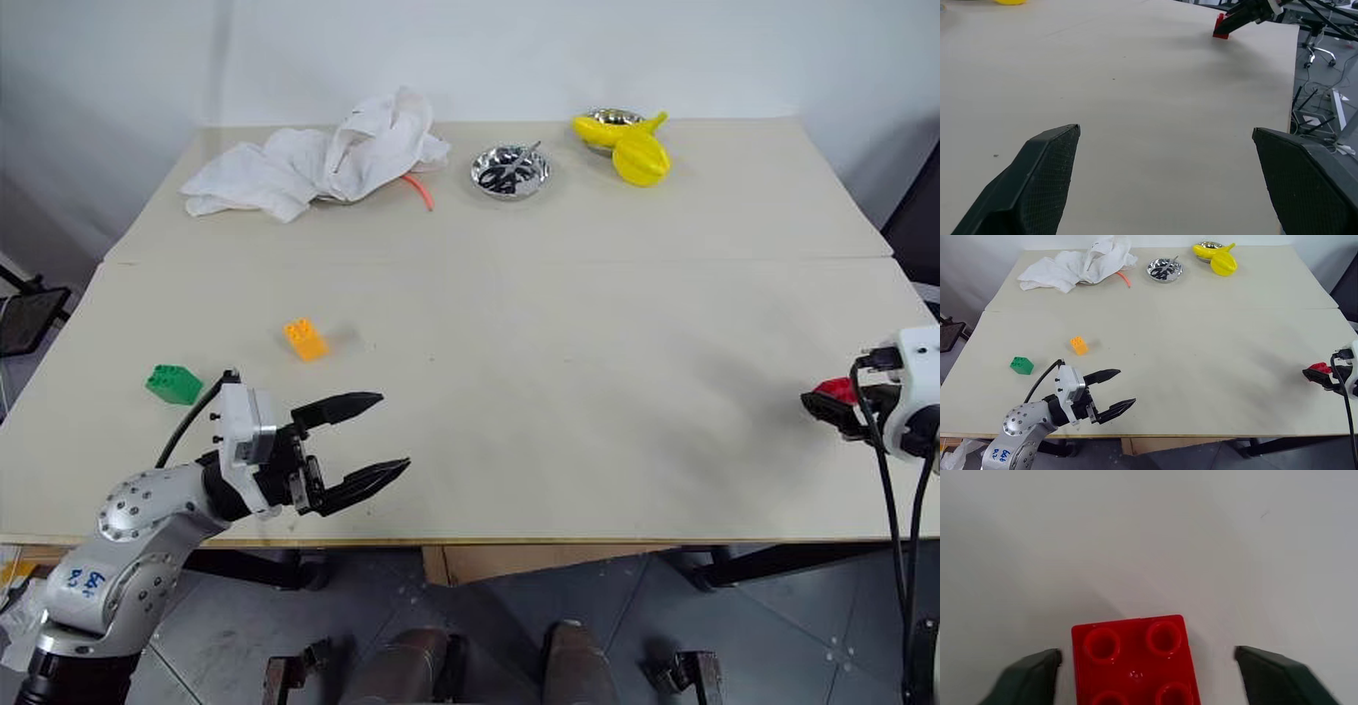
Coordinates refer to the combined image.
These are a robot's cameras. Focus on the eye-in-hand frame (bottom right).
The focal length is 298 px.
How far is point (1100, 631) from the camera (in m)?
0.089
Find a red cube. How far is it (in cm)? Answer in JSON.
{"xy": [1136, 678], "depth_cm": 8.8}
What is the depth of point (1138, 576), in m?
0.128
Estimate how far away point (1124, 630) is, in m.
0.092
